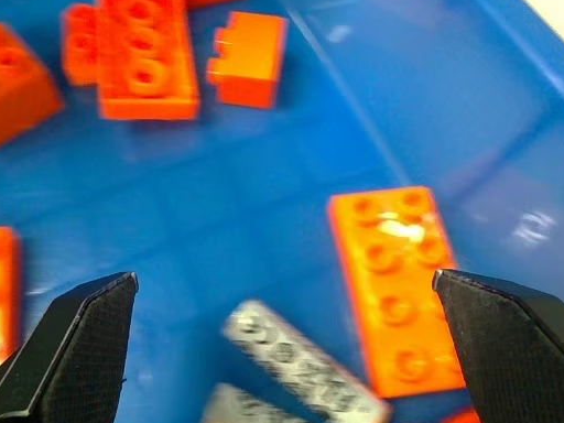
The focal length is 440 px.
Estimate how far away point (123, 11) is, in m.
0.155
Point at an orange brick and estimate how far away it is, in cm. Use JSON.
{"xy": [389, 231], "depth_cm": 12.6}
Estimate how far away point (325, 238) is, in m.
0.133
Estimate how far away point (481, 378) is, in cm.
8.5
